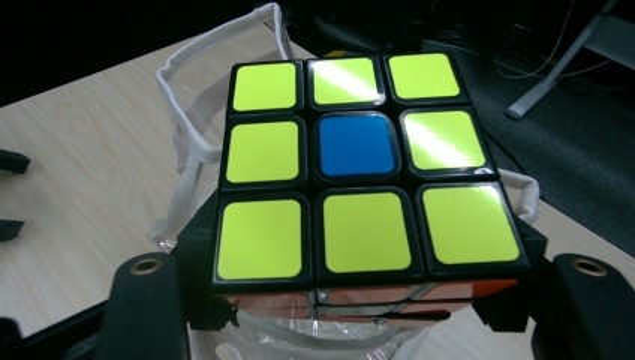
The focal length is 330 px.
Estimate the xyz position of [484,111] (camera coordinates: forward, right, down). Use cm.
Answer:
(156.7, 81.0, -32.8)

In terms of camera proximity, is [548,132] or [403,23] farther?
[403,23]

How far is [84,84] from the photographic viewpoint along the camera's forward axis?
0.45 metres

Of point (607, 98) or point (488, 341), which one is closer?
point (488, 341)

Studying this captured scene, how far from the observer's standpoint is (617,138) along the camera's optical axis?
1.55m

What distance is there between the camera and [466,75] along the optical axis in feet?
5.71

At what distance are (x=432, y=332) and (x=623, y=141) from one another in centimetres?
185.9

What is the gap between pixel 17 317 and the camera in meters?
0.27

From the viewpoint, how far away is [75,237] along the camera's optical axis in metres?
0.32

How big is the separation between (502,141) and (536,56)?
0.78 meters

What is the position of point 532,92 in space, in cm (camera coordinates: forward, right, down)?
(164.6, 109.7, -44.5)

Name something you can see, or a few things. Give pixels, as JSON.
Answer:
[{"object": "cube", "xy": [360, 173]}]

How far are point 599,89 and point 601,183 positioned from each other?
0.73 meters

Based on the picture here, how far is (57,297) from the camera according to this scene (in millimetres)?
286

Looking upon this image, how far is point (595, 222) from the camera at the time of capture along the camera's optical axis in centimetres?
123.3

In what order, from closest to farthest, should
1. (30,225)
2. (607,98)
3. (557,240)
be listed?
(30,225), (557,240), (607,98)

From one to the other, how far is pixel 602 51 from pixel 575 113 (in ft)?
0.99

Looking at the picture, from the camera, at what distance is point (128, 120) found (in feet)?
1.38
